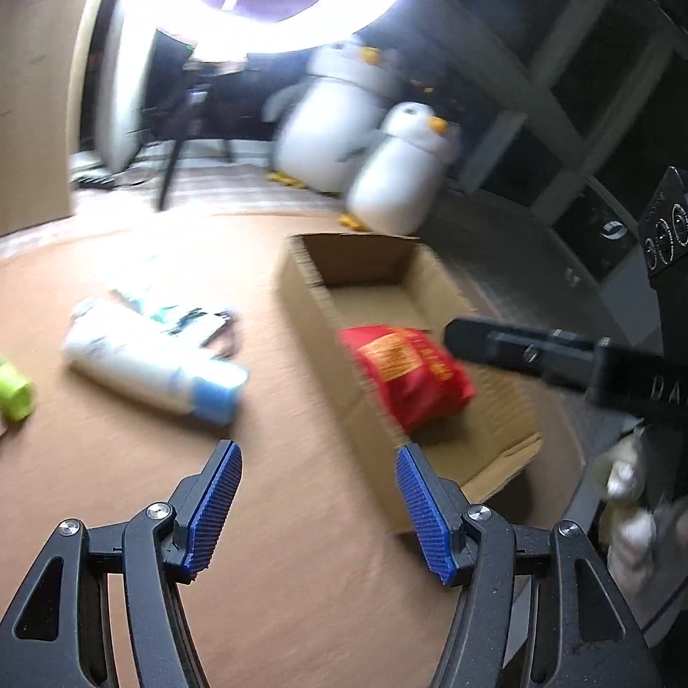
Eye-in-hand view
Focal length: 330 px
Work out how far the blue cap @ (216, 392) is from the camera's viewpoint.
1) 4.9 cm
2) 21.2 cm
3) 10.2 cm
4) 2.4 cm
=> 2
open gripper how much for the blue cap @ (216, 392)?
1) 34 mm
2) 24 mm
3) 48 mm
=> 1
